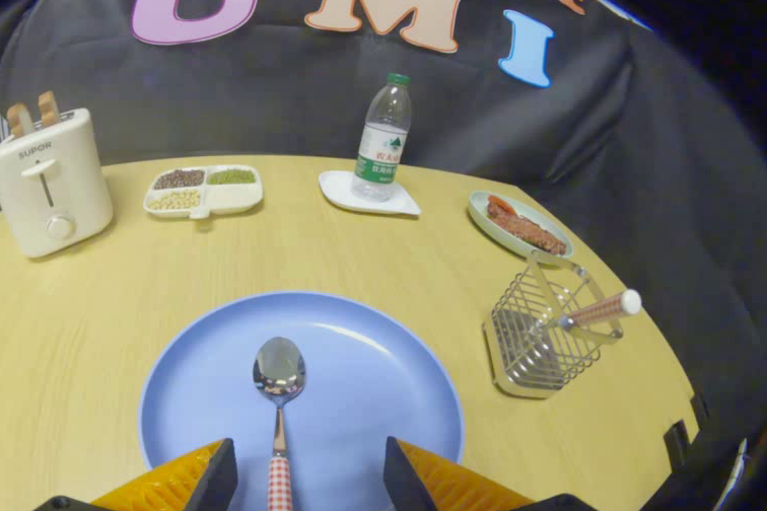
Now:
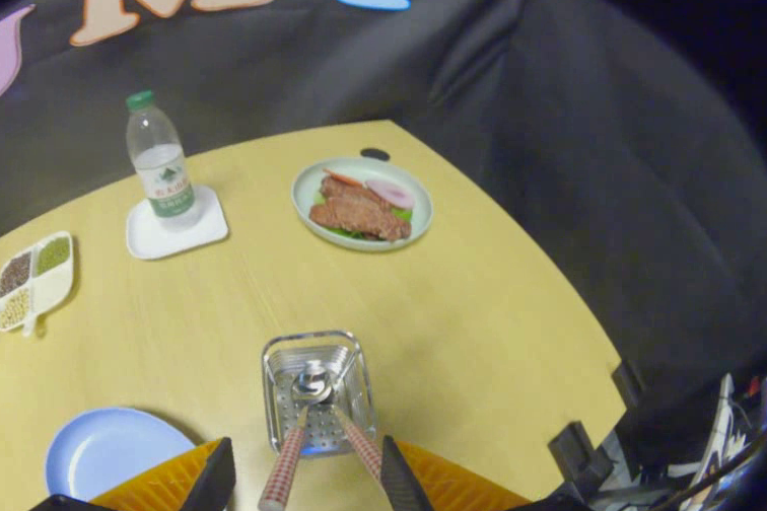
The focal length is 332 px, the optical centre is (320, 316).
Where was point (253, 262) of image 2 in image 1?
[443, 239]
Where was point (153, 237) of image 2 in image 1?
[347, 196]
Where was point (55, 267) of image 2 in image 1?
[237, 184]
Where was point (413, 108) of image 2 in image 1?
[534, 182]
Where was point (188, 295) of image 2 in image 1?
[387, 243]
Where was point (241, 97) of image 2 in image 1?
[415, 130]
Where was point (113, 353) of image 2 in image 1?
[299, 262]
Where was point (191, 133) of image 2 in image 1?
hidden
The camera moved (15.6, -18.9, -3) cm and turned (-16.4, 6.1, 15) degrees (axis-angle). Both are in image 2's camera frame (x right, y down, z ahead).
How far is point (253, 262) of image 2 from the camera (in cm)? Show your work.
Match in image 1: (443, 239)
Lens distortion: too large to triangulate
Depth by eye: about 40.6 cm
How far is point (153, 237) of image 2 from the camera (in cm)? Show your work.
Match in image 1: (347, 196)
Lens distortion: too large to triangulate
Depth by eye: about 40.8 cm
